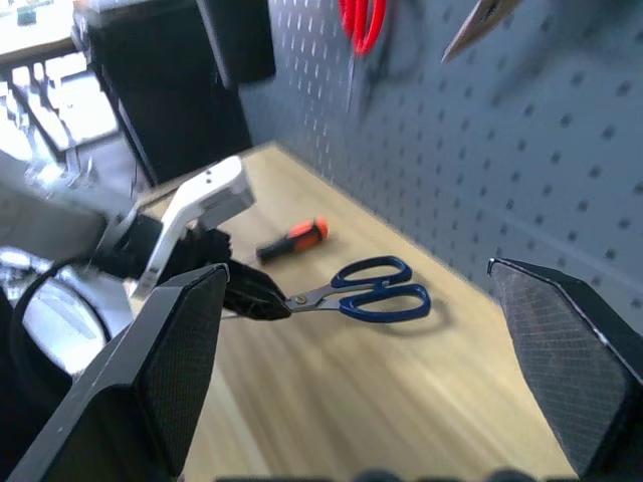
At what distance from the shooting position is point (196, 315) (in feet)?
0.274

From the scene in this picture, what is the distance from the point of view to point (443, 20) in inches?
10.89

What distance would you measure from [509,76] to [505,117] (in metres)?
0.028

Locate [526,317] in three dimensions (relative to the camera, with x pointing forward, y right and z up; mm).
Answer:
(89, 48, -17)

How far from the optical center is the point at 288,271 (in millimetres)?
442

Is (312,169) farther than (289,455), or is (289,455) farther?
(312,169)

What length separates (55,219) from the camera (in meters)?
0.253

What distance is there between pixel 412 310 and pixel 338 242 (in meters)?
0.141

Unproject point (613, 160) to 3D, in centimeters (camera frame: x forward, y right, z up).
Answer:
(22.5, 17.0, 4.8)

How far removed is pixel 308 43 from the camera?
1.466 ft

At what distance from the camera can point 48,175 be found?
0.855 ft

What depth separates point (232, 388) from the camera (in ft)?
1.130

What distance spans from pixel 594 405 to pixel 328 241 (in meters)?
0.405

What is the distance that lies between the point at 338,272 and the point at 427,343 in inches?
4.65

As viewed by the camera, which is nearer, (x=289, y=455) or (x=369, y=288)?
(x=289, y=455)

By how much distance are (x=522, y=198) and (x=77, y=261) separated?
0.322m

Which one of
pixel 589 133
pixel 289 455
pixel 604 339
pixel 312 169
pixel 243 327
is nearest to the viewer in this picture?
pixel 604 339

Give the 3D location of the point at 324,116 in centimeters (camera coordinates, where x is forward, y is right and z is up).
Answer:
(50.9, 0.8, 16.2)

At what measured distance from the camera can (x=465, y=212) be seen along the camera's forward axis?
352 millimetres

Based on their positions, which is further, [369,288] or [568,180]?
[369,288]

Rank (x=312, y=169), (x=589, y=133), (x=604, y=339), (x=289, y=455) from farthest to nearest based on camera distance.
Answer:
(x=312, y=169) > (x=289, y=455) > (x=589, y=133) > (x=604, y=339)

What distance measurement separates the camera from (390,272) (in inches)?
16.26

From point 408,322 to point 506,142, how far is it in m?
0.176
